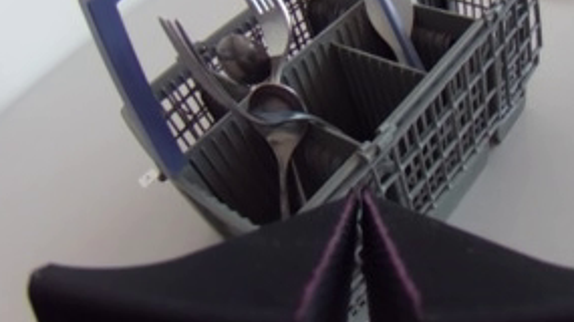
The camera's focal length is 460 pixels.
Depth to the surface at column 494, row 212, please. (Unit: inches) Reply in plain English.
Along the camera's viewing axis, the surface at column 494, row 212 is 10.4 in out.

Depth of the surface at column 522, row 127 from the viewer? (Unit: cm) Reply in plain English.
Looking through the camera, the surface at column 522, row 127 is about 29.3 cm away.

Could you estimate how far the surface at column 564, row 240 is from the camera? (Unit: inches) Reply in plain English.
The surface at column 564, row 240 lies at roughly 9.1 in from the camera.

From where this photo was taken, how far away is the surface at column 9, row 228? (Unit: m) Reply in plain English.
Looking through the camera, the surface at column 9, row 228 is about 0.425 m away.

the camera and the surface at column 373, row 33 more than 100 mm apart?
yes

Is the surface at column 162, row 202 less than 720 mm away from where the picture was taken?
yes

